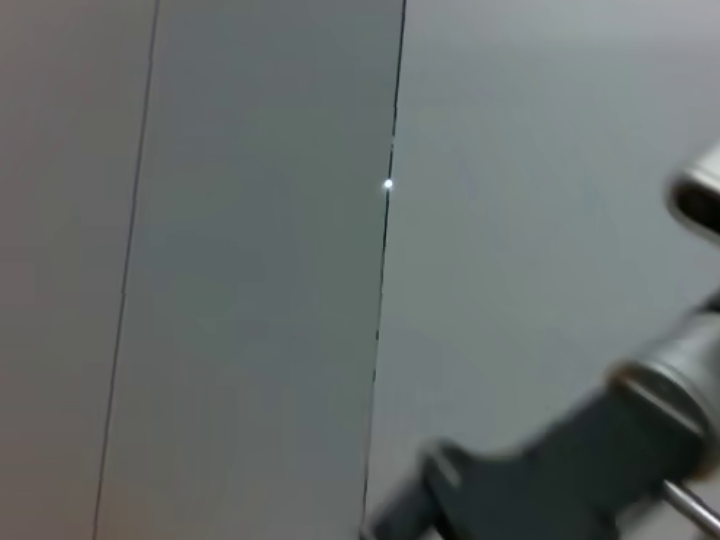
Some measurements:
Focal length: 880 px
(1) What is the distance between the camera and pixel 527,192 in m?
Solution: Close to 0.893 m.
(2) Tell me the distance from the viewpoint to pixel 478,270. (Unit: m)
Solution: 0.901 m, roughly.
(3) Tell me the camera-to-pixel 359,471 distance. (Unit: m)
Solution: I'd say 0.902 m.
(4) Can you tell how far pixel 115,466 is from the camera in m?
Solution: It's roughly 0.565 m from the lens.
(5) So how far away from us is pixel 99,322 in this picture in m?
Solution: Depth: 0.550 m.
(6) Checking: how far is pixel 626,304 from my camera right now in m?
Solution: I'd say 0.841 m.
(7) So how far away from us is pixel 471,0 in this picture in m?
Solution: Roughly 0.947 m.
